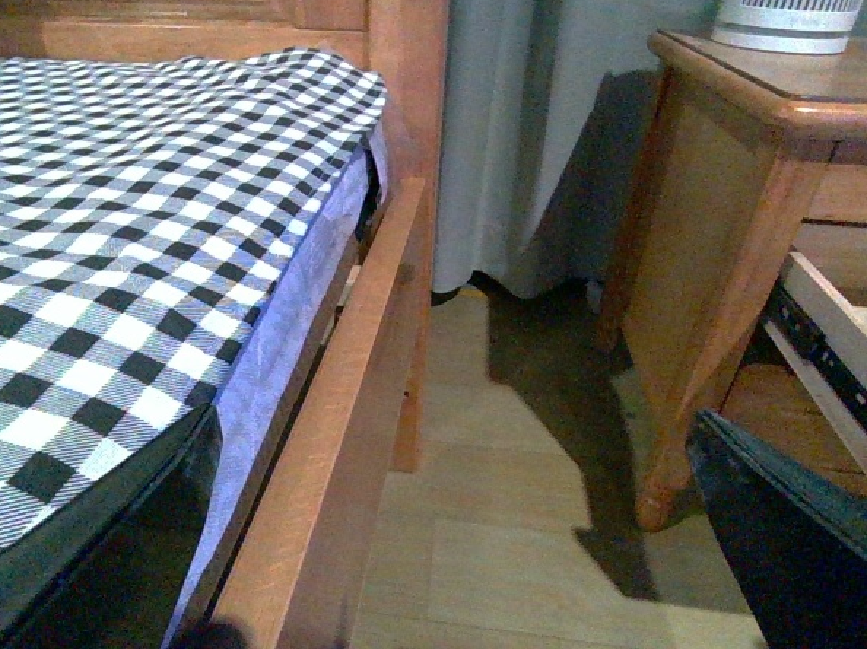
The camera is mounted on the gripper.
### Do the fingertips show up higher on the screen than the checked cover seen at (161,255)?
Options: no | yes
no

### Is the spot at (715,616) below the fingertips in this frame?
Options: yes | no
yes

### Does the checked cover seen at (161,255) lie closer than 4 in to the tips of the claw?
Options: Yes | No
No

